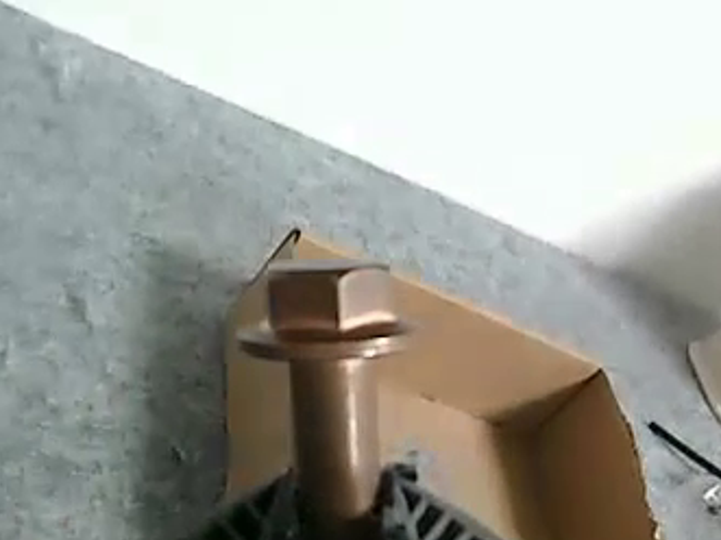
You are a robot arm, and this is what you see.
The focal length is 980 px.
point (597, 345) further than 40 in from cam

No

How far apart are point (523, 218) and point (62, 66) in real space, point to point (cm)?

27.1 cm

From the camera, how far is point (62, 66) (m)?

0.415 m

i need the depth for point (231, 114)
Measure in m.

0.470 m

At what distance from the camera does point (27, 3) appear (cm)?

42.5 cm

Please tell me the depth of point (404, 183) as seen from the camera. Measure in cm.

52.7 cm

